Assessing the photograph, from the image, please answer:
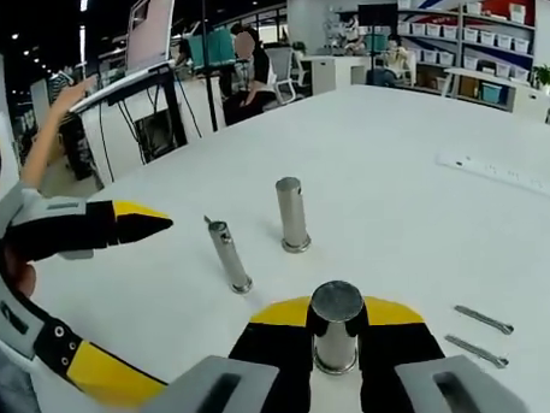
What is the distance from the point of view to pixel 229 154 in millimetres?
430

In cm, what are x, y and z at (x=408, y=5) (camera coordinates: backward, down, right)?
(-338.4, -403.6, 248.0)

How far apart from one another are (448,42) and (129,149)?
17.519 feet

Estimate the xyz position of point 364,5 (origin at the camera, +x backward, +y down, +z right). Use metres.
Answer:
(-2.786, -3.030, 1.201)

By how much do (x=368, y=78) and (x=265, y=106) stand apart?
213.4 centimetres

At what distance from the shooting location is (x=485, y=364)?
0.098 meters

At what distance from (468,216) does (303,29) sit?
20.012 ft

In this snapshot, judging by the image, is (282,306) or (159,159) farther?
(159,159)

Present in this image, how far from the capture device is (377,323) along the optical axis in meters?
0.086

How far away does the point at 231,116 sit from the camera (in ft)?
7.062

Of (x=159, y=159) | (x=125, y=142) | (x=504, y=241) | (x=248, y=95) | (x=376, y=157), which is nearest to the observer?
(x=504, y=241)

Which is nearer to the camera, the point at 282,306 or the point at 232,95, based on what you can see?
the point at 282,306

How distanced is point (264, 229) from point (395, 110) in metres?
0.530

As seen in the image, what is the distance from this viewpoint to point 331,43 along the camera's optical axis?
14.109 feet

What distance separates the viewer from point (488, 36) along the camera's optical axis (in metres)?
2.578

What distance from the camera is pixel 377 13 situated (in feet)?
9.032

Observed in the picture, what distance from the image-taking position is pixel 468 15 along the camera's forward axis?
8.655 ft
